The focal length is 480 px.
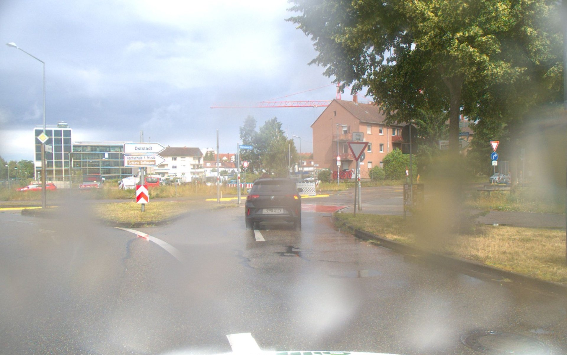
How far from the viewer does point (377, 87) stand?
1558 centimetres

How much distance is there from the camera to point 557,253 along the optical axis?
28.5ft

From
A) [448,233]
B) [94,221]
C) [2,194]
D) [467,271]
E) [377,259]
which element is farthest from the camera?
[2,194]

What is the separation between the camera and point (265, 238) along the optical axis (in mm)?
14158

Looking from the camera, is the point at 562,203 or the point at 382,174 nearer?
the point at 562,203

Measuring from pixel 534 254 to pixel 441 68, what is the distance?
18.9 ft

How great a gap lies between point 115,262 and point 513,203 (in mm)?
16453

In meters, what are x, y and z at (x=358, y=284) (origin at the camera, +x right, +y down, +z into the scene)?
(2.62, 3.88, 17.73)

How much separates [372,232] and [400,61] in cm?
472

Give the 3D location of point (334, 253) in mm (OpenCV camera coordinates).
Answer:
(960, 1564, 9938)

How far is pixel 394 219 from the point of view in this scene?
1654 centimetres

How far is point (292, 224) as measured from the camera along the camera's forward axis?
14.1 m

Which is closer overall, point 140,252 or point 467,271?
point 467,271

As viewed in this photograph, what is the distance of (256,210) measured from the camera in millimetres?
14214

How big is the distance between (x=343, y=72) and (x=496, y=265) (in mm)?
7656

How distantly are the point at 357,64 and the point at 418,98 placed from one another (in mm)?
2685

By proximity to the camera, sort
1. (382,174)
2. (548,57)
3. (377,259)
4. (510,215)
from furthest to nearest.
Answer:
(382,174), (510,215), (548,57), (377,259)

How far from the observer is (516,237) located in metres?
11.1

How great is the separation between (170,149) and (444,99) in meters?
11.6

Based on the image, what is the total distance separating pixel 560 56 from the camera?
10.1 metres

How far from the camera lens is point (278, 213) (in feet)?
46.5

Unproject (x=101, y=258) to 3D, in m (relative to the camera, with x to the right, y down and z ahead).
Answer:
(-7.73, 3.29, 19.76)

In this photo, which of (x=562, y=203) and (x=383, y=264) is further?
(x=562, y=203)
